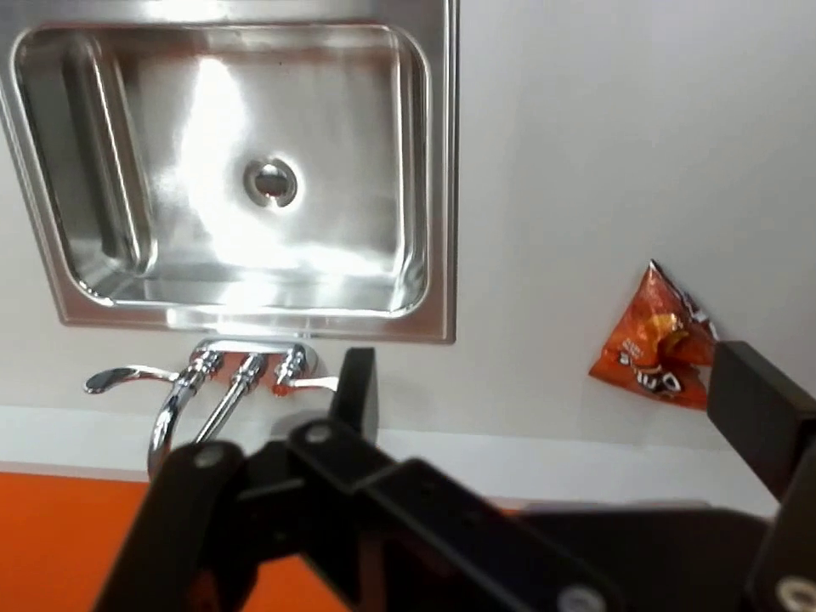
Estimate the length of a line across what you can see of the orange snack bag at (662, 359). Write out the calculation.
True size: about 11.0 cm
Endpoints: (643, 395), (695, 303)
Size in the image = sqrt((695 - 643)^2 + (395 - 303)^2) = 106 px
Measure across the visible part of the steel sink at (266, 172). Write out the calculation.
True size: about 47.4 cm
Endpoints: (16, 172), (456, 172)
Size in the image = 456 - 16 = 440 px
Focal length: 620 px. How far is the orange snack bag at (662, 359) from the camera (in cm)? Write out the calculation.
Depth = focal length * true size / size in the image = 620 * 11.0 / 106 = 64.3 cm
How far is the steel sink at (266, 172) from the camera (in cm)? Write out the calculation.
Depth = focal length * true size / size in the image = 620 * 47.4 / 440 = 66.8 cm
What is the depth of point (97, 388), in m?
0.66
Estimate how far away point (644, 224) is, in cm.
63.0
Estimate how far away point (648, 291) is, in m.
0.64
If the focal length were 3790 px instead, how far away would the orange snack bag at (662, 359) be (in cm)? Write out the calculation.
Depth = focal length * true size / size in the image = 3790 * 11.0 / 106 = 393.3 cm
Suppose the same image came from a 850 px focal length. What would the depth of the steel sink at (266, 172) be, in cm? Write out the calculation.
Depth = focal length * true size / size in the image = 850 * 47.4 / 440 = 91.6 cm
